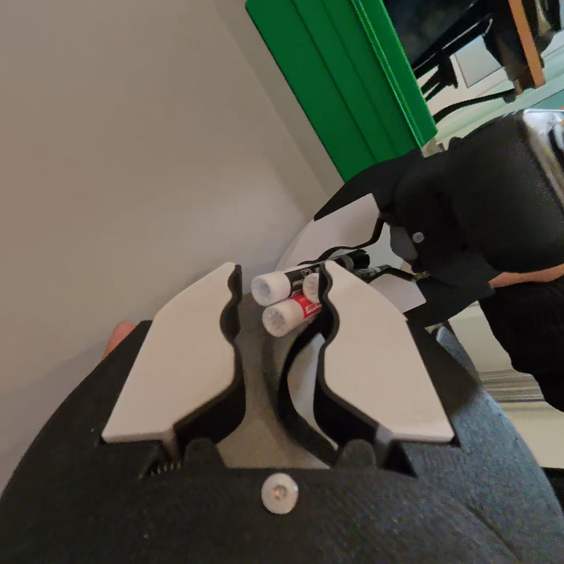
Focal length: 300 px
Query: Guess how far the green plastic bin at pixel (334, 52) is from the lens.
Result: It's about 33.4 cm away.
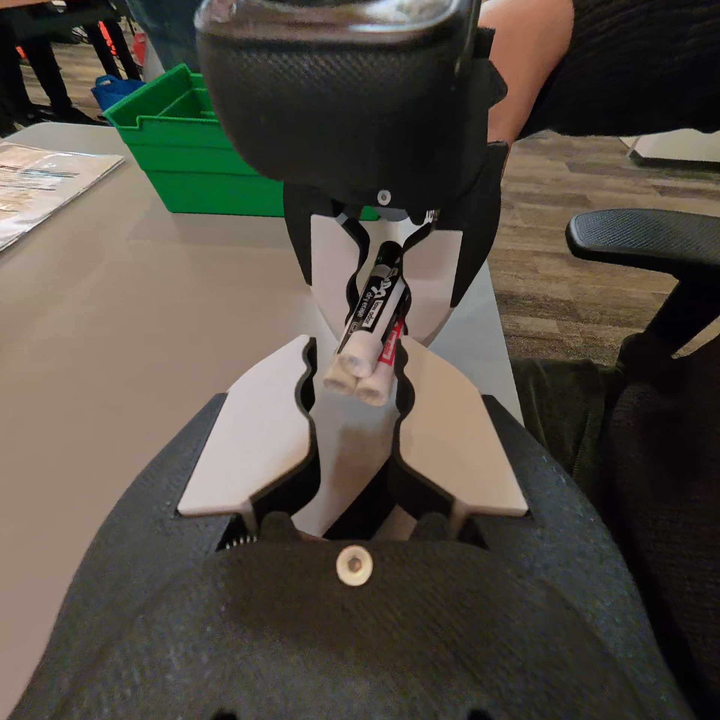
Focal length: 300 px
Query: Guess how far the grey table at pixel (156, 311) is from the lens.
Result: It's about 28.2 cm away.
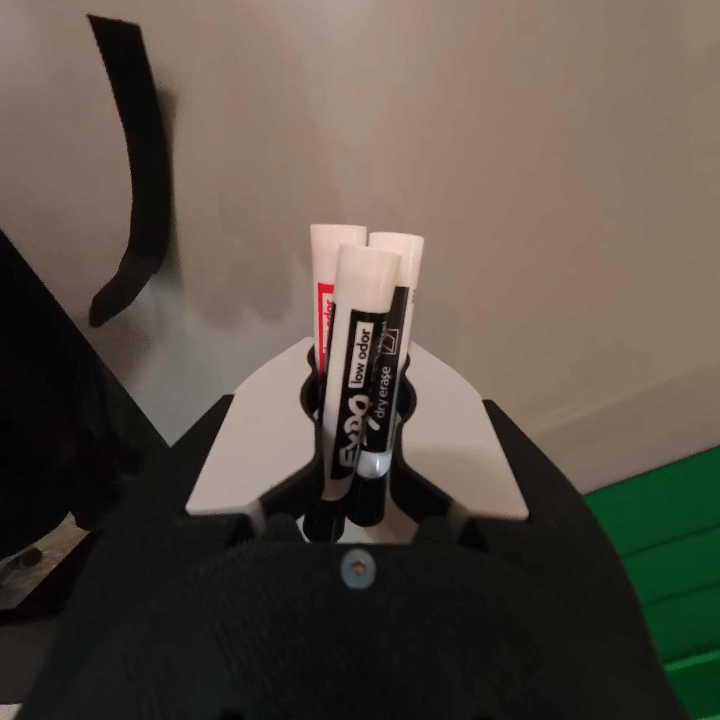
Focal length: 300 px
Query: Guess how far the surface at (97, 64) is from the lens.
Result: It's about 15.5 cm away.
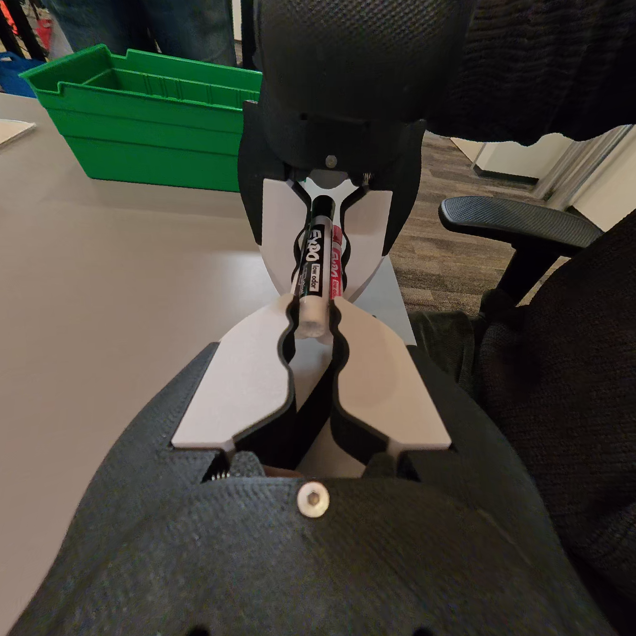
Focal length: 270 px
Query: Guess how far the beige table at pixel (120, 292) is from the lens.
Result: It's about 24.3 cm away.
